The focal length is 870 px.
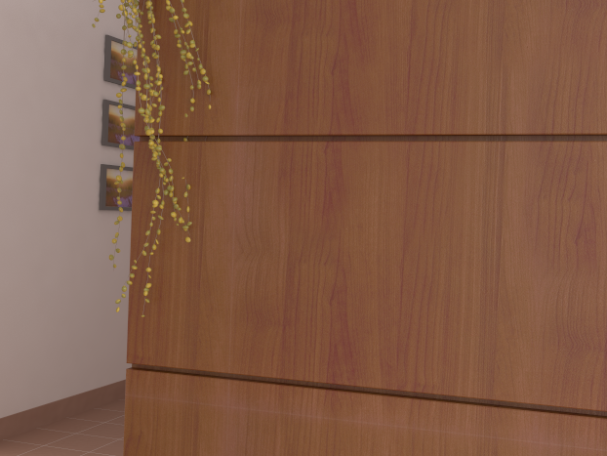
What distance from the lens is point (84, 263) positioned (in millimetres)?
4573

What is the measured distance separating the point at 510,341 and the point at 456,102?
371mm

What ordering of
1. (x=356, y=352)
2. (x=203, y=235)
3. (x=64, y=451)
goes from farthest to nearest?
(x=64, y=451)
(x=203, y=235)
(x=356, y=352)

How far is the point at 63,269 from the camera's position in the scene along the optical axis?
14.5 ft

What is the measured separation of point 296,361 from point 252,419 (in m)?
0.13

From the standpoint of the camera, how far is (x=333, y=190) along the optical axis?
1.39 m

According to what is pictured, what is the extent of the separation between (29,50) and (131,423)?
299 centimetres

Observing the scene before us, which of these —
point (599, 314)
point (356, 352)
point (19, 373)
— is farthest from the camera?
point (19, 373)

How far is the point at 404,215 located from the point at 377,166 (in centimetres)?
9

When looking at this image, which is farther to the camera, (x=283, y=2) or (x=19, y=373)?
(x=19, y=373)

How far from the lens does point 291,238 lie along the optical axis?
55.9 inches

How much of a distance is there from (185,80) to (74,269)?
3197mm

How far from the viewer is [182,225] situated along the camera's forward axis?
1491 mm

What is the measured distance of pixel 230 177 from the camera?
1.46 m

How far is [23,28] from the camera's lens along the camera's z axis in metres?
4.04

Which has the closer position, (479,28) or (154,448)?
(479,28)

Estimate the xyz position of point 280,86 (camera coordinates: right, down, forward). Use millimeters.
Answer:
(-38, -234, 1425)

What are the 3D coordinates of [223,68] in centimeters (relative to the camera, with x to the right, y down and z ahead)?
(-14, -27, 146)

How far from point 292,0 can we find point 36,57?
302 cm

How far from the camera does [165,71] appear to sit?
59.2 inches

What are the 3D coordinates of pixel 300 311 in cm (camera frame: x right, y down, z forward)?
(-1, 14, 142)

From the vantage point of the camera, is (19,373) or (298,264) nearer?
(298,264)

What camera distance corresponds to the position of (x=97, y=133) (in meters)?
4.63
